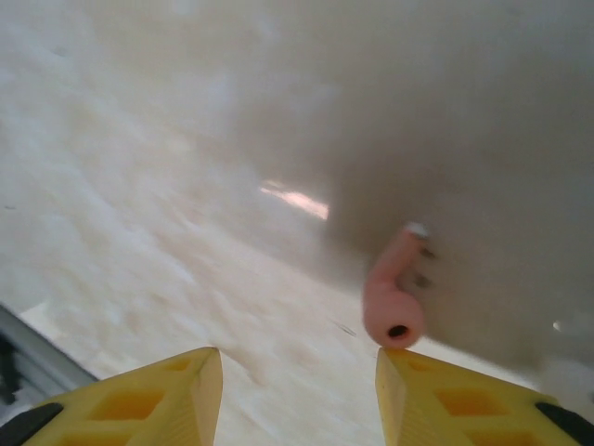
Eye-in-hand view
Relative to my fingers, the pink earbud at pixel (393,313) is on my right.
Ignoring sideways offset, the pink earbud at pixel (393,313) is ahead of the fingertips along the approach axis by 0.5 centimeters.
